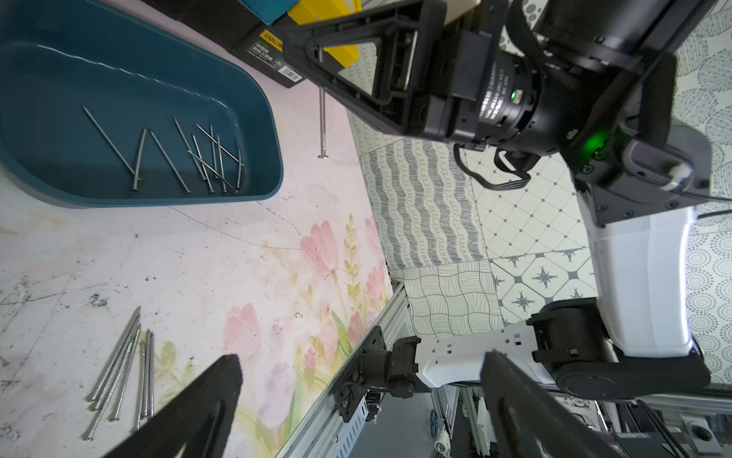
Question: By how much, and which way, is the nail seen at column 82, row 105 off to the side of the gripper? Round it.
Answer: 26 centimeters to the left

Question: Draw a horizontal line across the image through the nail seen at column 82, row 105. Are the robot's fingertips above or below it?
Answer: Below

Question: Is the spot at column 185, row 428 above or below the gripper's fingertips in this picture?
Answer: Below

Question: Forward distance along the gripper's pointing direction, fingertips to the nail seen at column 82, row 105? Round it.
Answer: About 20 centimeters

